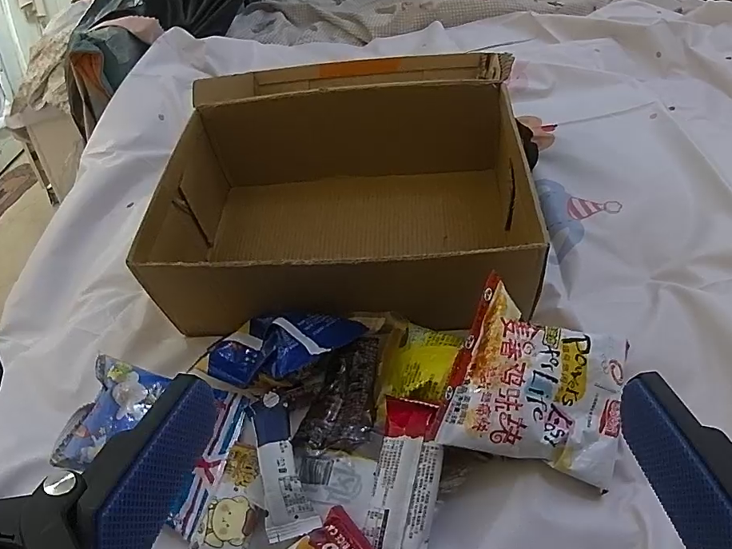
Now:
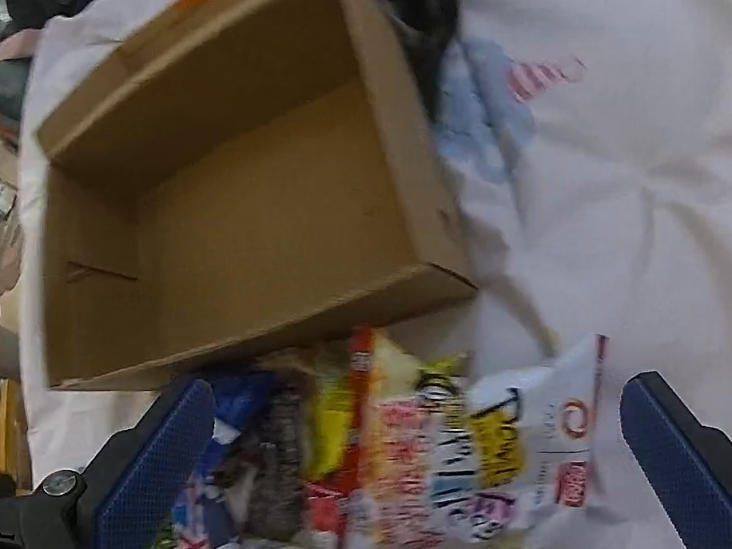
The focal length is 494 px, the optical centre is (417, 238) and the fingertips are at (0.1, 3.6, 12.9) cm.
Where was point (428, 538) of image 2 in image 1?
[512, 430]
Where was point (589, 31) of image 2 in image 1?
[627, 189]
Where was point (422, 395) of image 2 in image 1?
[527, 323]
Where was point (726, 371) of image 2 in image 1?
[704, 379]
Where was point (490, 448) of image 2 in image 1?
[569, 366]
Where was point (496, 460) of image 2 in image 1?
[570, 378]
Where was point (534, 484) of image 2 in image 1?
[587, 411]
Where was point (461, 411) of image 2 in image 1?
[556, 334]
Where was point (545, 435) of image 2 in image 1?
[601, 372]
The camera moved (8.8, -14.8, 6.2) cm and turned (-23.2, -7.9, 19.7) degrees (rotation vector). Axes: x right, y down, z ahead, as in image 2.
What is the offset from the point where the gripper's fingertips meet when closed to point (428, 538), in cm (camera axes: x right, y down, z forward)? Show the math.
Match in image 1: (512, 430)
Lens distortion: too large to triangulate
Depth: about 17.4 cm
Right of the camera: about 0.5 cm
Down from the camera: about 12.2 cm
Offset = (right, down, depth) - fingertips = (0.5, 12.2, 17.4) - (0.1, 3.6, 12.9) = (0.4, 8.6, 4.5) cm
If I closed now, would that point be between the fingertips? no
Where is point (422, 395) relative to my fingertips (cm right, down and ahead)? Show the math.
Match in image 1: (527, 323)
Lens distortion: small
Without the rotation = (527, 323) rotated by (23.2, 7.9, -19.7) degrees = (594, 64)
Parallax in y = 64 - 395 = -331 px
Pixels from centre = 64 - 238 = -174 px
Depth = (focal length * move down - pixels from centre * move ahead) / parallax = (494 * (-14.8) - (-174) * 6.2) / (-331) = (-7311.2 - (-1078.8)) / (-331) = -6232.4 / (-331) = 18.8 cm
Right of the camera: about 0.2 cm
Down from the camera: about 6.2 cm
Offset = (right, down, depth) - fingertips = (0.2, 6.2, 18.8) - (0.1, 3.6, 12.9) = (0.1, 2.6, 5.9) cm
If I closed now, would that point be between the fingertips? no
